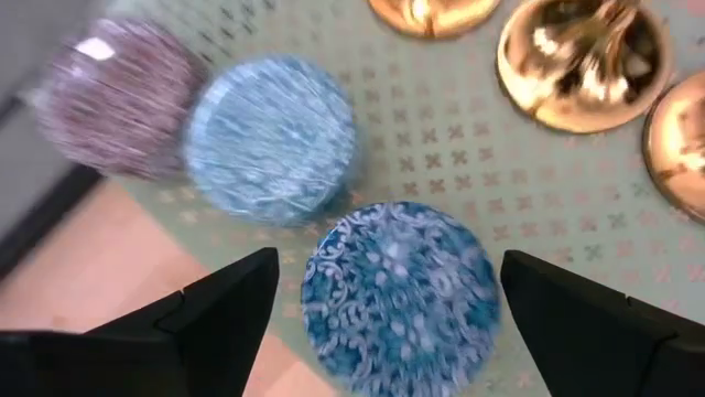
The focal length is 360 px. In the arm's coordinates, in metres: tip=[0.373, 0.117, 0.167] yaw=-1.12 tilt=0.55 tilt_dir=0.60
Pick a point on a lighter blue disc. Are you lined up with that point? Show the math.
Lighter blue disc: at (270, 139)
Where the gripper would land: (388, 264)
Offset right in the image ≈ -0.039 m
Offset up in the image ≈ 0.042 m
Image right, in the arm's axes = (cos(yaw), sin(yaw)) = (cos(-1.12), sin(-1.12)) = (0.436, -0.900)
Image up, in the arm's axes = (-sin(yaw), cos(yaw)) = (0.900, 0.436)
Move = offset right × image right + offset up × image up = -0.039 × (0.436, -0.900) + 0.042 × (0.900, 0.436) = (0.021, 0.053) m
Goal = tip + move = (0.373, 0.117) + (0.021, 0.053) = (0.394, 0.170) m
Distance to move = √(0.021² + 0.053²) = 0.057 m
Lined up (within 0.02 m)? 0.057 ≥ 0.02, so no
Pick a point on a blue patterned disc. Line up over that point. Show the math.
Blue patterned disc: at (399, 292)
Where the gripper would land: (388, 264)
Offset right in the image ≈ 0.003 m
Offset up in the image ≈ -0.008 m
Image right, in the arm's axes = (cos(yaw), sin(yaw)) = (cos(-1.12), sin(-1.12)) = (0.436, -0.900)
Image up, in the arm's axes = (-sin(yaw), cos(yaw)) = (0.900, 0.436)
Move = offset right × image right + offset up × image up = 0.003 × (0.436, -0.900) + (-0.008) × (0.900, 0.436) = (-0.006, -0.006) m
Goal = tip + move = (0.373, 0.117) + (-0.006, -0.006) = (0.367, 0.111) m
Distance to move = √((-0.006)² + (-0.006)²) = 0.008 m
Lined up to begin with (within 0.02 m)? 0.008 < 0.02, so yes
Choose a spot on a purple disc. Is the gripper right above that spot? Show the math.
Purple disc: at (119, 105)
Where the gripper would land: (388, 264)
Offset right in the image ≈ -0.100 m
Offset up in the image ≈ 0.060 m
Image right, in the arm's axes = (cos(yaw), sin(yaw)) = (cos(-1.12), sin(-1.12)) = (0.436, -0.900)
Image up, in the arm's axes = (-sin(yaw), cos(yaw)) = (0.900, 0.436)
Move = offset right × image right + offset up × image up = -0.100 × (0.436, -0.900) + 0.060 × (0.900, 0.436) = (0.010, 0.116) m
Goal = tip + move = (0.373, 0.117) + (0.010, 0.116) = (0.383, 0.233) m
Distance to move = √(0.010² + 0.116²) = 0.116 m
Lined up (within 0.02 m)? 0.116 ≥ 0.02, so no
